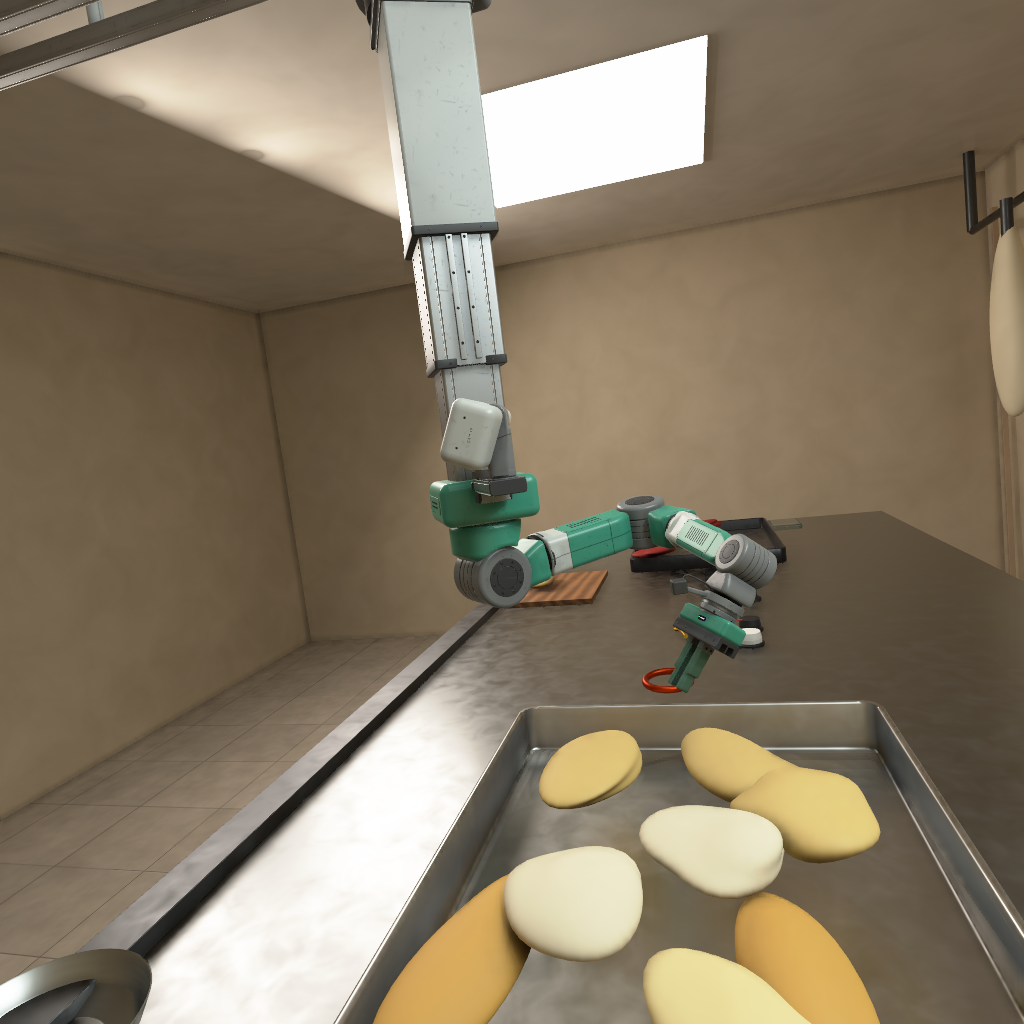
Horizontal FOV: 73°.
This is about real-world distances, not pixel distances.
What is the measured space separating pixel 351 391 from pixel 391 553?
1344 millimetres

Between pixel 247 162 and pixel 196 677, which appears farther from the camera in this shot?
pixel 196 677

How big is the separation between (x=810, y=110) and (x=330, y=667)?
446.3cm

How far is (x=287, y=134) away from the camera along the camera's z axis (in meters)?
2.688

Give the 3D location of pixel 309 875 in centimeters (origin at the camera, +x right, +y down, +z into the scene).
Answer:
(-29.6, 53.1, 100.5)

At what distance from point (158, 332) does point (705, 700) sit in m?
4.449

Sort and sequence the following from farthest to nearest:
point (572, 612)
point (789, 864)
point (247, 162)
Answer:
point (247, 162) > point (572, 612) > point (789, 864)

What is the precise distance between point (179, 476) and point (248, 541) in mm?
817

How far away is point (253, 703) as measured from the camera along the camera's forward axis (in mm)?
4512

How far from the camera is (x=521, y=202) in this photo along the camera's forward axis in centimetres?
375.3

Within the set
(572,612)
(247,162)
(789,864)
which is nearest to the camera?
(789,864)

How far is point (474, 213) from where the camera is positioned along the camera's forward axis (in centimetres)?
119.0

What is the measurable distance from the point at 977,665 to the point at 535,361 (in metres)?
4.013

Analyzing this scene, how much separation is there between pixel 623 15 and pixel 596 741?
2256 millimetres

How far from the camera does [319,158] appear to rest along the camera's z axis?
2.933m

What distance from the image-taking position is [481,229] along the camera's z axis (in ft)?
3.912

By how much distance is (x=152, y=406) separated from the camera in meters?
4.453

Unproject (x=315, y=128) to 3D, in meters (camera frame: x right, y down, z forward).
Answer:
(-0.762, -1.487, 2.668)

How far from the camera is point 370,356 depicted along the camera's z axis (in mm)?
5439

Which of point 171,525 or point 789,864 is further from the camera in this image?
point 171,525

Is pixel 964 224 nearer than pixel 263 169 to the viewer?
No

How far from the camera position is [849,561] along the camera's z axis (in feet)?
8.301

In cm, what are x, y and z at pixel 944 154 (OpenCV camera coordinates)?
(243.0, -200.9, 386.6)
